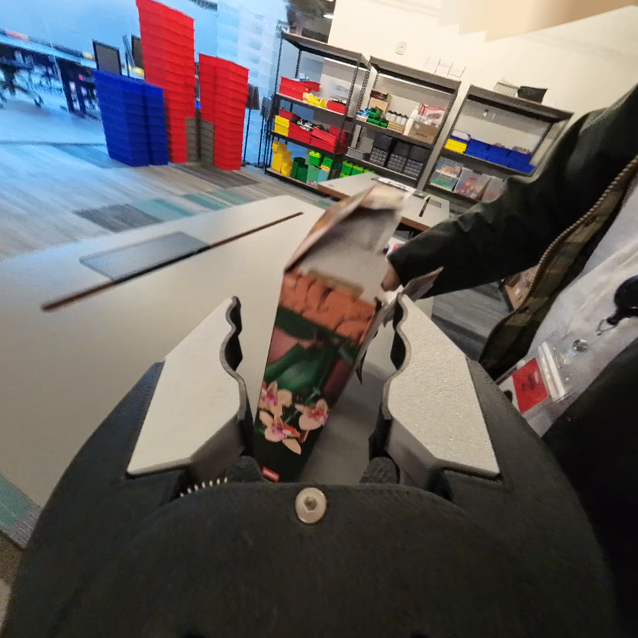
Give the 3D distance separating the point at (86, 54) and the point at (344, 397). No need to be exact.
16 feet
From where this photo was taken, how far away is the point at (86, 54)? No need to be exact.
10 feet
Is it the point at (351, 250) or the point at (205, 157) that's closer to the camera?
the point at (351, 250)
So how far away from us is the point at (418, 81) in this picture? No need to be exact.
12 feet
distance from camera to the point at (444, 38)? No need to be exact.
12 feet
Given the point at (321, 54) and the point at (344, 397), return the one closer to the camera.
the point at (344, 397)
